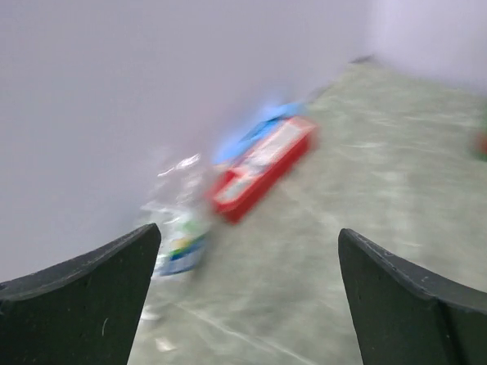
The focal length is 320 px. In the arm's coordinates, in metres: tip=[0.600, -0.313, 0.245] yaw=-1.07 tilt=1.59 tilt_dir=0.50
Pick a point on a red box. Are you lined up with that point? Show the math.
Red box: at (249, 178)
Where the gripper would land if it went straight down: (281, 359)
Gap right in the picture ~ -0.032 m
Gap up in the picture ~ 0.208 m
Picture right, in the arm's axes = (cos(yaw), sin(yaw)) = (cos(-1.07), sin(-1.07)) = (0.480, -0.877)
Picture up, in the arm's axes = (-sin(yaw), cos(yaw)) = (0.877, 0.480)
Move = gap right * picture right + gap up * picture up = -0.032 * (0.480, -0.877) + 0.208 * (0.877, 0.480) = (0.167, 0.128) m
Goal = tip + move = (0.600, -0.313) + (0.167, 0.128) = (0.767, -0.185) m
Length of the move = sqrt(0.167**2 + 0.128**2) = 0.210 m
Lined up (within 0.02 m)? 0.210 >= 0.02, so no
